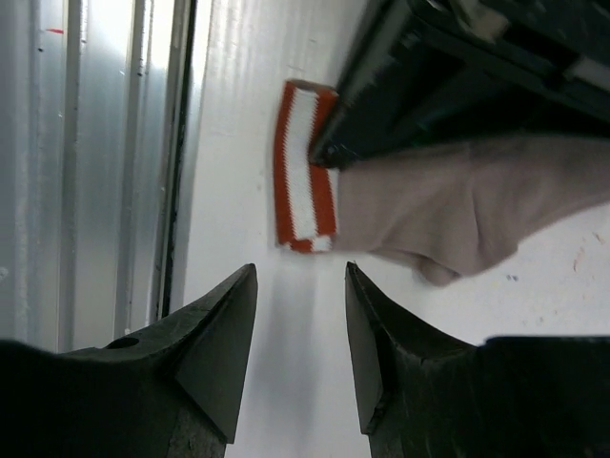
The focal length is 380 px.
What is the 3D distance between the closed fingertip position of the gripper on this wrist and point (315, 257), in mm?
53

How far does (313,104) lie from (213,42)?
2.48 inches

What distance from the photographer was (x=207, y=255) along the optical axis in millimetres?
199

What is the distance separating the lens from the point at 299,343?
212mm

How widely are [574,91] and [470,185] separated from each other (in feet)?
0.279

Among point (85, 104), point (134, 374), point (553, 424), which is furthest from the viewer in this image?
point (85, 104)

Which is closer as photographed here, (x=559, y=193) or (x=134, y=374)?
(x=134, y=374)

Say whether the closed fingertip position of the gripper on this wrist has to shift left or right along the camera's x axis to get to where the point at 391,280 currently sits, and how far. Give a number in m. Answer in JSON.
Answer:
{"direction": "right", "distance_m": 0.048}

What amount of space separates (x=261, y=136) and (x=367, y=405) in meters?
0.139

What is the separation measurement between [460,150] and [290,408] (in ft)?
0.570

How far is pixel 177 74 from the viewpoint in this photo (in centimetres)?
18.0

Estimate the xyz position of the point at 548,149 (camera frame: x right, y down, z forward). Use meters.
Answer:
(0.123, -0.041, 0.194)

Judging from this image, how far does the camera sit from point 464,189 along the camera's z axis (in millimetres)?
195

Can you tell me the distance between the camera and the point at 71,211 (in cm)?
18.9

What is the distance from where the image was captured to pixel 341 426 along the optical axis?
22.4cm

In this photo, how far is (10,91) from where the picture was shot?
0.175 m

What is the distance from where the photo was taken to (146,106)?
7.15 inches

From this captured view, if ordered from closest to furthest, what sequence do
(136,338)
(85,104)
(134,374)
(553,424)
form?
1. (553,424)
2. (134,374)
3. (136,338)
4. (85,104)

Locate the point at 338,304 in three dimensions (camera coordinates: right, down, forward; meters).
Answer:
(0.014, 0.043, 0.208)

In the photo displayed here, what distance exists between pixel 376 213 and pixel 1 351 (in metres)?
0.170

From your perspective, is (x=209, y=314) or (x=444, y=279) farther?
(x=444, y=279)

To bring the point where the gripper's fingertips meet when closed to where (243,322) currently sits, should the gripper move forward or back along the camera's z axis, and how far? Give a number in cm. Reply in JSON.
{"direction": "back", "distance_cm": 2.7}

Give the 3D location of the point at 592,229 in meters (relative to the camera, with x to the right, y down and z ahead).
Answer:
(0.155, 0.001, 0.206)

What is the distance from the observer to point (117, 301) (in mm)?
200

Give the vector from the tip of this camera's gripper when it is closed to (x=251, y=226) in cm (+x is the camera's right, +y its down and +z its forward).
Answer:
(-2.7, -1.9, 4.7)

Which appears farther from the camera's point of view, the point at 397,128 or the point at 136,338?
the point at 397,128

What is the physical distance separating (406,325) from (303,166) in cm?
10.1
